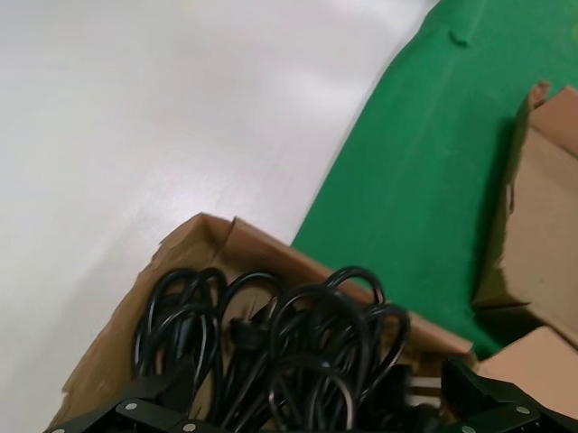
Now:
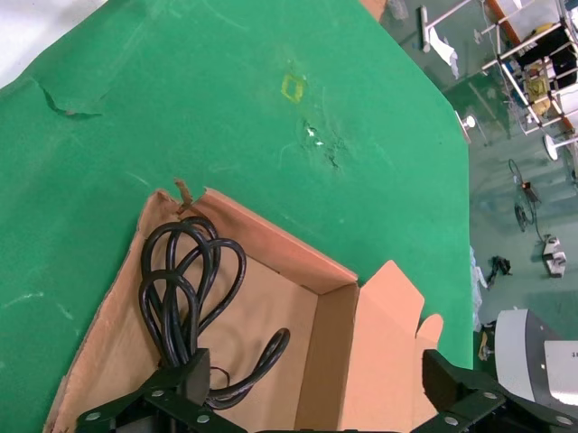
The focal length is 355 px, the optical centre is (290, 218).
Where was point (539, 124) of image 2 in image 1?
out of view
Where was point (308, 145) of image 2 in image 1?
out of view
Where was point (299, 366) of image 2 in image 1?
out of view
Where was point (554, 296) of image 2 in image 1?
out of view
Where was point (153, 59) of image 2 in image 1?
[485, 14]
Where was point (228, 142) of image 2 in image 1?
[542, 72]
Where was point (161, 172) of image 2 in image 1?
[503, 89]
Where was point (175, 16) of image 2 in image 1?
out of view
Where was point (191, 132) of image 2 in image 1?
[516, 64]
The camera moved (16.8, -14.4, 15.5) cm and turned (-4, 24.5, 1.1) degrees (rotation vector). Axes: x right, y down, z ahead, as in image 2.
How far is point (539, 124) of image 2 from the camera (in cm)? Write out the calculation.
Match in image 1: out of view, so can't triangulate
Estimated depth ~ 419.4 cm
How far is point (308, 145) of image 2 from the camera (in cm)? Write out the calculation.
Match in image 1: out of view, so can't triangulate
Estimated depth ~ 43.9 cm
